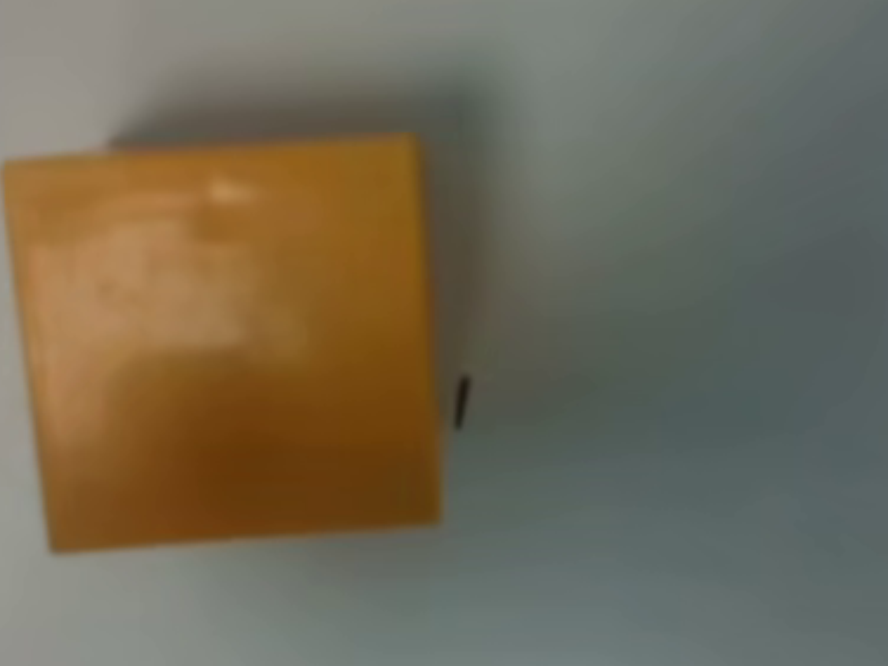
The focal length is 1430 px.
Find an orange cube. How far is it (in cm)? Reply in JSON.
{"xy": [227, 336], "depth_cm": 14.5}
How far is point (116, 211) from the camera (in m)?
0.14
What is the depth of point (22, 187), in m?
0.14
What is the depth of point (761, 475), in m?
0.19
